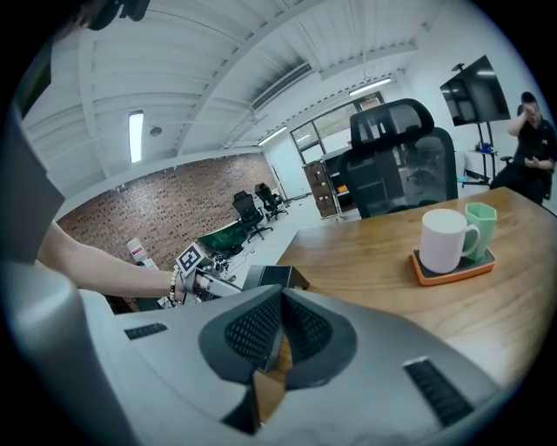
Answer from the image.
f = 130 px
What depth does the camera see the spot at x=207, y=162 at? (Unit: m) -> 3.054 meters
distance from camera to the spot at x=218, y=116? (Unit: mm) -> 2111 millimeters
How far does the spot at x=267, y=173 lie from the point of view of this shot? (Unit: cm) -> 486.2 centimeters
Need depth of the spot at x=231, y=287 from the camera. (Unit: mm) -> 252 millimeters
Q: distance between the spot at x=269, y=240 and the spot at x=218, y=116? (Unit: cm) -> 274.0 centimeters
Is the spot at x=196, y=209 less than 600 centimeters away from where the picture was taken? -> yes
